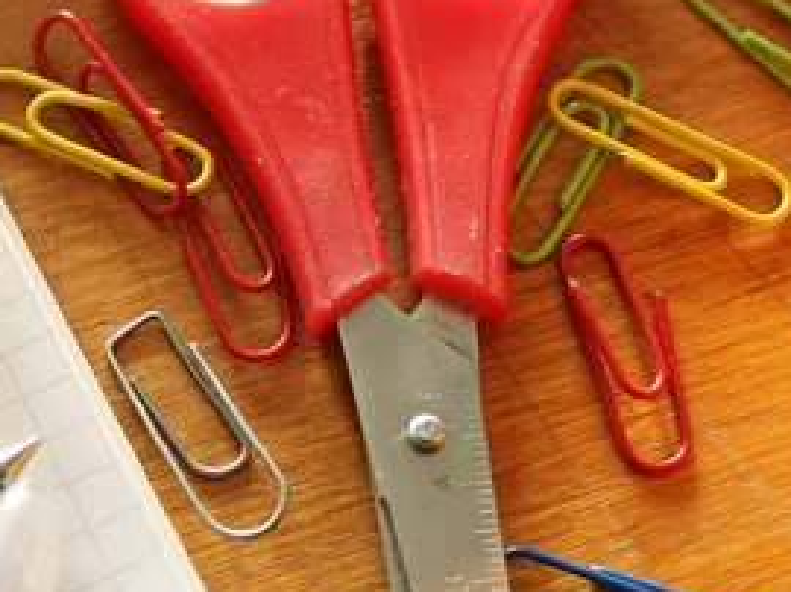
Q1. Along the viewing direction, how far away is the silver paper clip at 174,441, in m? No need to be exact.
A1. 0.25 metres

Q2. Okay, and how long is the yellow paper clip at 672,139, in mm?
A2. 27 millimetres

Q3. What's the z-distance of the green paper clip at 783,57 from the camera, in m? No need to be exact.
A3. 0.26 metres

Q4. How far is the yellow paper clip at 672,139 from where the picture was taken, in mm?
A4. 257 millimetres

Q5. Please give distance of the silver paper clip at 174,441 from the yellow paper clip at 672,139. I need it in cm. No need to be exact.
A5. 6 centimetres

